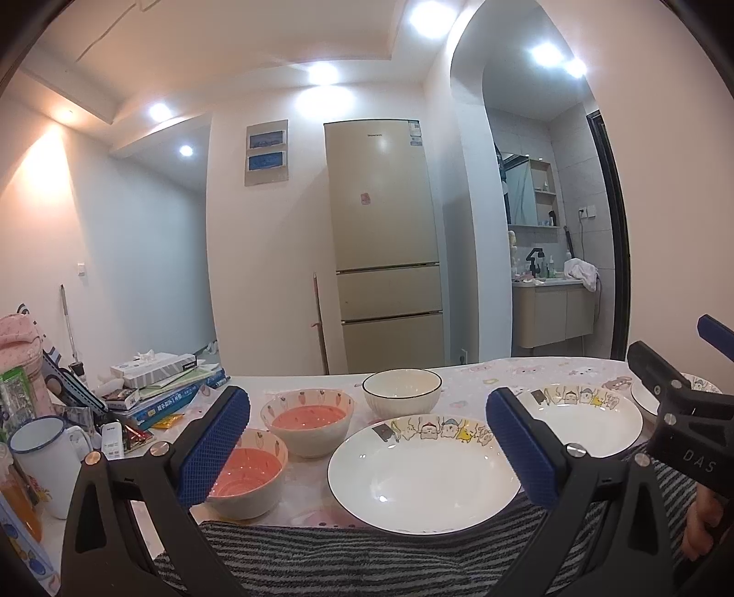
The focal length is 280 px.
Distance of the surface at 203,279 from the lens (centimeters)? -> I'd estimate 367.0 centimeters.
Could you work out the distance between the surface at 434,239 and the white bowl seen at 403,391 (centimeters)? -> It comes to 109.1 centimeters.
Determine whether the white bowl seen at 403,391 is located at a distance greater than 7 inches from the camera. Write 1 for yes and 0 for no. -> 1
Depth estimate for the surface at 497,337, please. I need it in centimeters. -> Depth: 154.9 centimeters.
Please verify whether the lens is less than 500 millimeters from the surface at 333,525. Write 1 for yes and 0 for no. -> 1
